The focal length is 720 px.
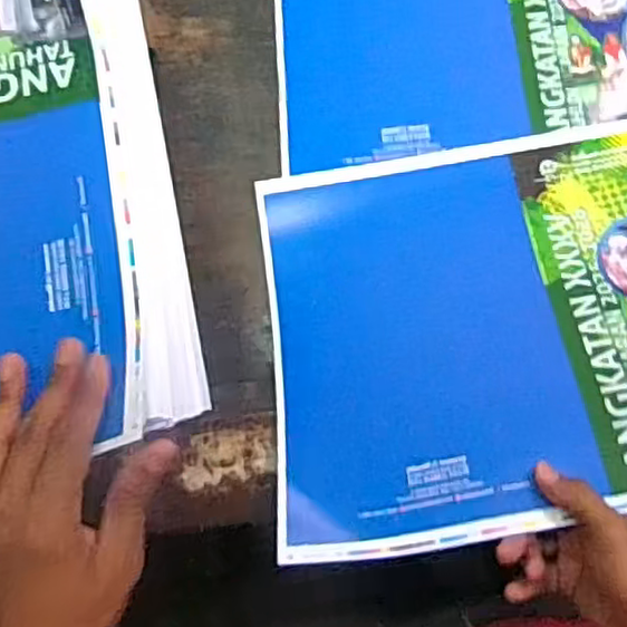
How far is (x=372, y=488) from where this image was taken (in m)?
0.520

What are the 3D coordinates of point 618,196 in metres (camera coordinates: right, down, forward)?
(0.262, -0.100, 0.579)

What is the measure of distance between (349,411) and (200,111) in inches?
12.26

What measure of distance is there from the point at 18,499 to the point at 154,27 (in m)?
0.471

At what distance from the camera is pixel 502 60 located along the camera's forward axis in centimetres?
63.4

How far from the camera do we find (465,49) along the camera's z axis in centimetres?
64.9

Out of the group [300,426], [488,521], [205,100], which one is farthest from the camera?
[205,100]

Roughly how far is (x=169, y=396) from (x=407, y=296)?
0.242 metres

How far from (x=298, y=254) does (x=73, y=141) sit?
214 millimetres

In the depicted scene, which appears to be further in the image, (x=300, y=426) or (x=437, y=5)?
(x=437, y=5)

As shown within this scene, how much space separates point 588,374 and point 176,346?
0.292m

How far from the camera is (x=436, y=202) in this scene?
24.36 inches

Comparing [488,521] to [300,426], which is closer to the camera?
[488,521]

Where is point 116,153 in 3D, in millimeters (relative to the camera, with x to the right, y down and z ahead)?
(-121, -104, 465)

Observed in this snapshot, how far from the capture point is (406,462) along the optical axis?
52.6 cm

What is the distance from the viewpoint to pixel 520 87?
0.622m

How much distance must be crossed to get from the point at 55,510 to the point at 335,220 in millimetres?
332

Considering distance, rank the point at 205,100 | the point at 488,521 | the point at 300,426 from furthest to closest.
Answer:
the point at 205,100 > the point at 300,426 > the point at 488,521

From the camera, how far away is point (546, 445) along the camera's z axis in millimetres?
504

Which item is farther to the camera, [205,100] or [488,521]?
[205,100]

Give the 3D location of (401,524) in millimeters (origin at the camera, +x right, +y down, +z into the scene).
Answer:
(63, 139, 503)

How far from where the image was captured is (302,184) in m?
0.631

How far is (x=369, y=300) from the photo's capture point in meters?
0.600
